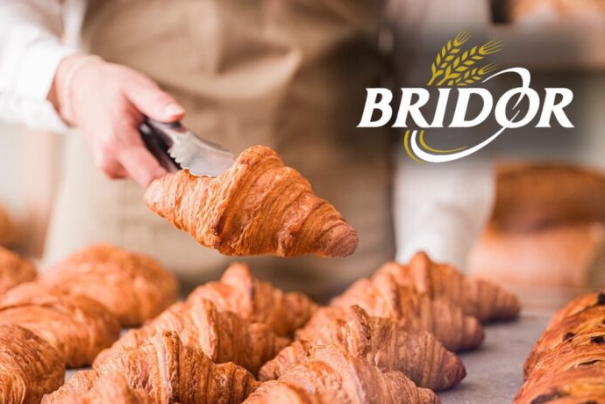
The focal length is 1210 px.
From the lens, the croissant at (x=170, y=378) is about 30.6 inches away.
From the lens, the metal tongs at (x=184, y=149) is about 33.8 inches away.
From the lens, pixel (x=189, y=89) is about 49.1 inches away.
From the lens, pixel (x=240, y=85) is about 49.5 inches away.
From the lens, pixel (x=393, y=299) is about 39.0 inches away.
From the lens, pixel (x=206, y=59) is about 49.4 inches away.
